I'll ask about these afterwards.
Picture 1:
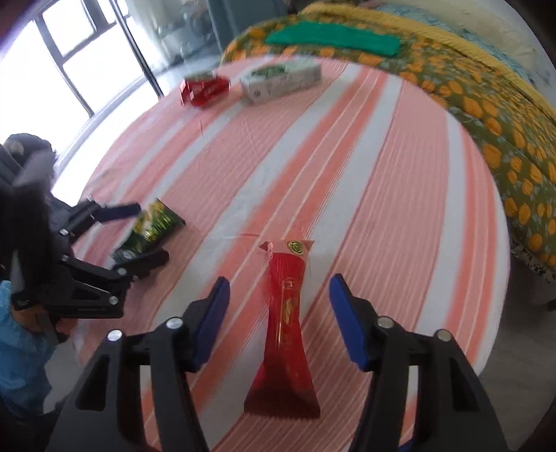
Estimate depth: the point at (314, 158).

roughly 8.2 in

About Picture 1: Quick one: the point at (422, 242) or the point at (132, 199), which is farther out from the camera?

the point at (132, 199)

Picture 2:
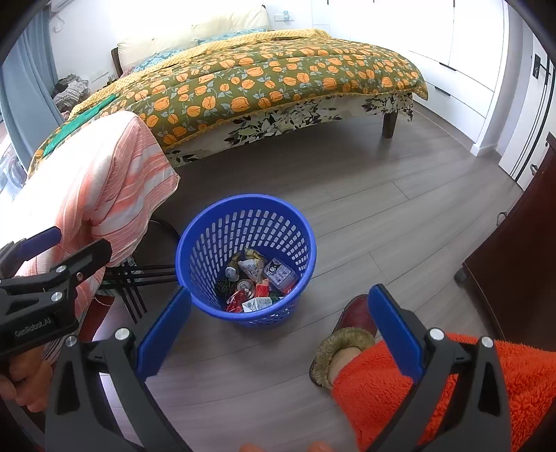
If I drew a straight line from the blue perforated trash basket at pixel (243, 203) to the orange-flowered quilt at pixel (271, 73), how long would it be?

roughly 16.9 in

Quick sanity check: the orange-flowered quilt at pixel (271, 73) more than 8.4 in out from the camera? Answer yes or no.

yes

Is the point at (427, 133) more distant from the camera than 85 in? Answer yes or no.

no

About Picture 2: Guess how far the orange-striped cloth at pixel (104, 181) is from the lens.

roughly 8.6 in

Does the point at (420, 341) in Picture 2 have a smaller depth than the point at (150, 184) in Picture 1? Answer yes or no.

yes

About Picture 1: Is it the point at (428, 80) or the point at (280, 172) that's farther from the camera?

the point at (428, 80)

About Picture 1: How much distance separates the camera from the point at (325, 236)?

roughly 6.7 in

